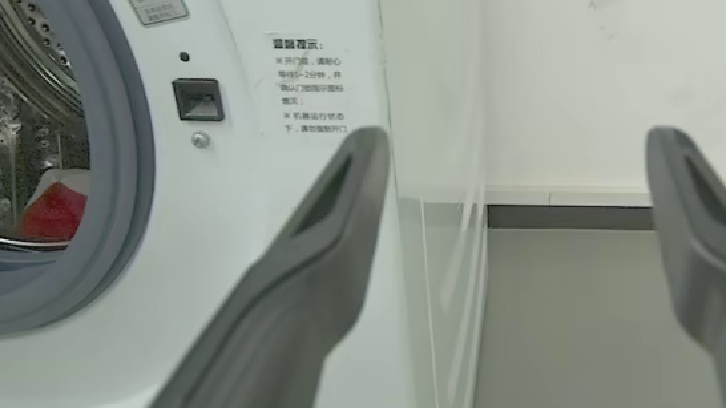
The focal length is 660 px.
What's the z-distance of the point at x=583, y=75 from the camera, in inches? Just the number.
Answer:
35.3
what is the distance from camera to the point at x=568, y=348 minus the distance to the point at x=117, y=190
Answer in inches. Just the number.
Answer:
16.8
Kindly provide the distance between the point at x=583, y=75 and the point at x=493, y=400. Answer in inches. Just the number.
Answer:
18.1
The point at x=376, y=105 — depth, in inches? Just the number.
Answer:
12.0
Okay, the point at x=298, y=16 versus the point at x=567, y=222: which one's closer to the camera?
Answer:
point at x=298, y=16
